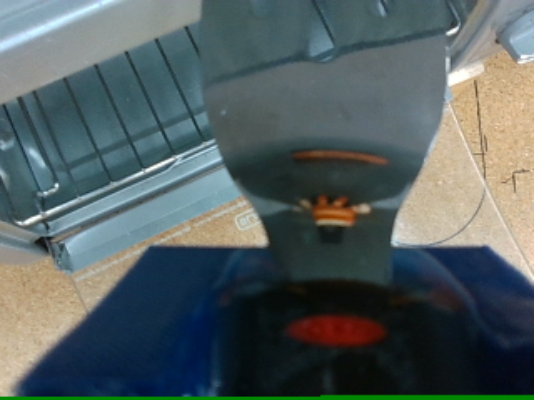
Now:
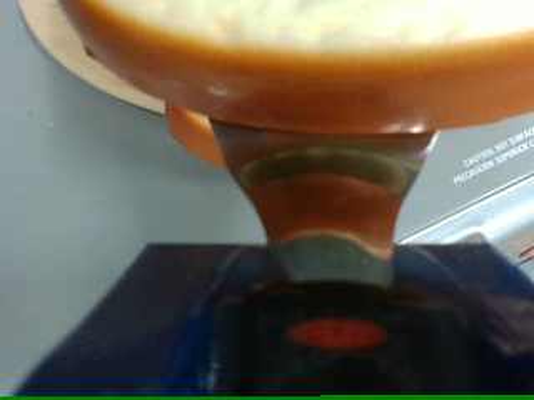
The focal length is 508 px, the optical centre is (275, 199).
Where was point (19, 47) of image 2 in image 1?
out of view
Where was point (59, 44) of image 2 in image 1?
out of view
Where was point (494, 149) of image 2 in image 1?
out of view
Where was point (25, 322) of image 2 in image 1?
out of view
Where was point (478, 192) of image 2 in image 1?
out of view
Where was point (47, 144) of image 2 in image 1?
out of view
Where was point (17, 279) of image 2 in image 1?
out of view
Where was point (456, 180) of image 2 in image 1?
out of view
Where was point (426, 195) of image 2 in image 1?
out of view
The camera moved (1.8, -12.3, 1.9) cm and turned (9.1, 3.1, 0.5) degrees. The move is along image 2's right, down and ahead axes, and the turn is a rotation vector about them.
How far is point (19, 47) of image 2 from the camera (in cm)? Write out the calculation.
Same point in image 1: out of view, so can't triangulate
Depth ≈ 19.7 cm
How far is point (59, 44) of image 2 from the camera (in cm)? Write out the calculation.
Same point in image 1: out of view, so can't triangulate
Depth ≈ 18.6 cm
